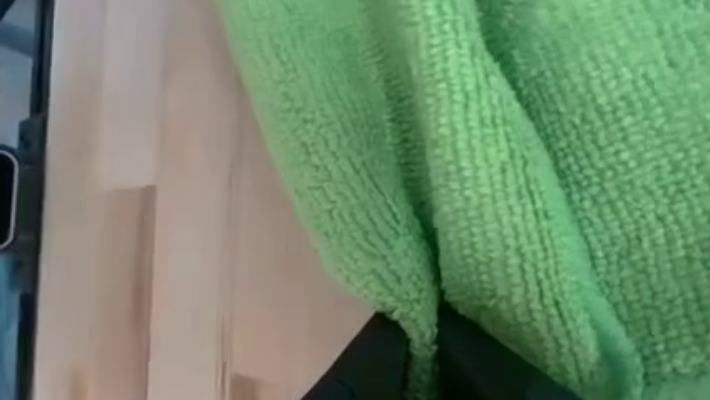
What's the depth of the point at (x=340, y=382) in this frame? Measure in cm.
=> The depth is 7.1 cm.
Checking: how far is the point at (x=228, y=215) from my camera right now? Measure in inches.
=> Around 6.3 in.
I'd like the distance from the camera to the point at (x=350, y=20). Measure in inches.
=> Somewhere near 5.4 in.
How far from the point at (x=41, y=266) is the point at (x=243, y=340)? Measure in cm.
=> Best guess: 15.2 cm.
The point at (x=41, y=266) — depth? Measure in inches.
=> Around 9.9 in.
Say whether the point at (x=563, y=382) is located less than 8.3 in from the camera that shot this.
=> yes
